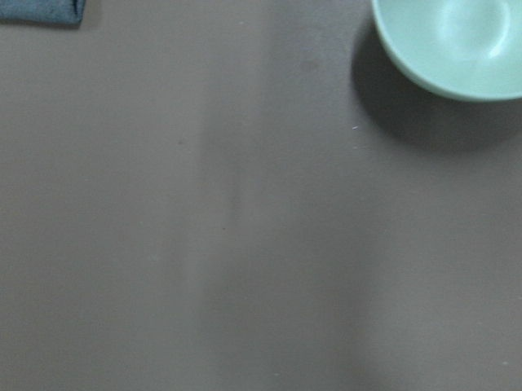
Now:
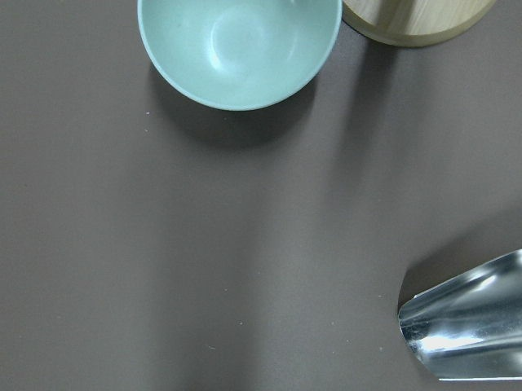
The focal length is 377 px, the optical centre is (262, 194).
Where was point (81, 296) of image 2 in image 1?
[301, 346]
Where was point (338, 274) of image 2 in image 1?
out of view
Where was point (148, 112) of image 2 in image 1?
[352, 126]
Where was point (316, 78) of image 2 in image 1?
out of view
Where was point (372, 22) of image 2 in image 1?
out of view
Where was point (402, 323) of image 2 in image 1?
out of view
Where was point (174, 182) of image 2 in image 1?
[395, 201]
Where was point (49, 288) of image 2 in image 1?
[262, 340]
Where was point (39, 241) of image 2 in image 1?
[245, 287]
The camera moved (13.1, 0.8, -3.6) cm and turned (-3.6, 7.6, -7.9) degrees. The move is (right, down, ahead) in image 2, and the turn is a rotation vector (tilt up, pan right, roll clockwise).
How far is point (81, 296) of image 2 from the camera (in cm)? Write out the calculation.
Same point in image 1: (301, 346)
Lens distortion: small
Without the rotation = (301, 346) rotated by (3.6, -7.6, 7.9) degrees = (232, 319)
Disparity in x = 232 - 81 = 151 px
Pixels from centre = 232 - 262 = -30 px
Depth = (focal length * move right - pixels from centre * move ahead) / disparity = (377 * 13.1 - (-30) * (-3.6)) / 151 = (4938.7 - 108) / 151 = 4830.7 / 151 = 32.0 cm
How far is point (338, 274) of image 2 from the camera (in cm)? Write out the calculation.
Same point in image 1: out of view, so can't triangulate
Estimated depth ~ 30.7 cm
